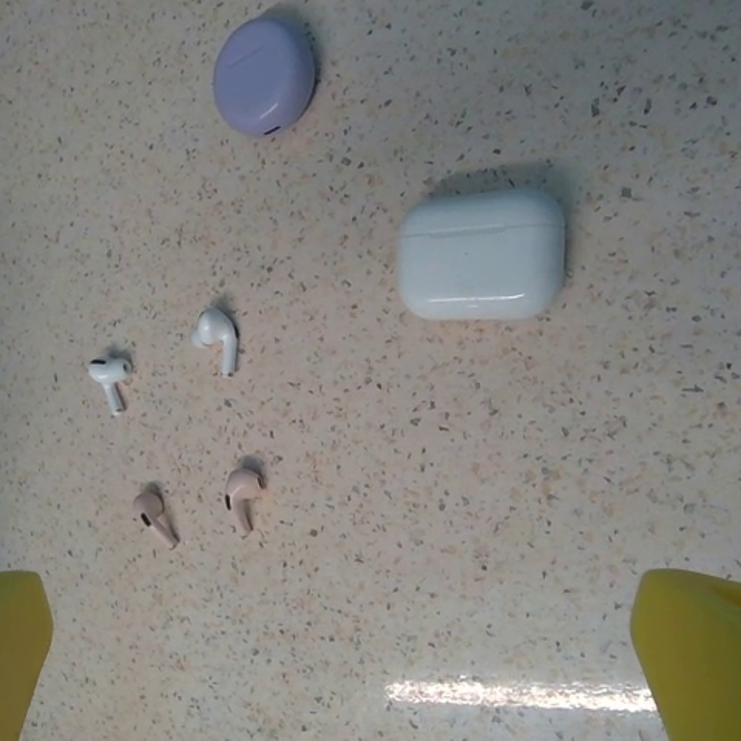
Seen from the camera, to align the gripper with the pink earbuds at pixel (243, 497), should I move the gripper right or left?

left

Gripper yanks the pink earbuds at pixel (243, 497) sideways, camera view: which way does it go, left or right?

right

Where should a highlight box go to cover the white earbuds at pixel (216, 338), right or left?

left

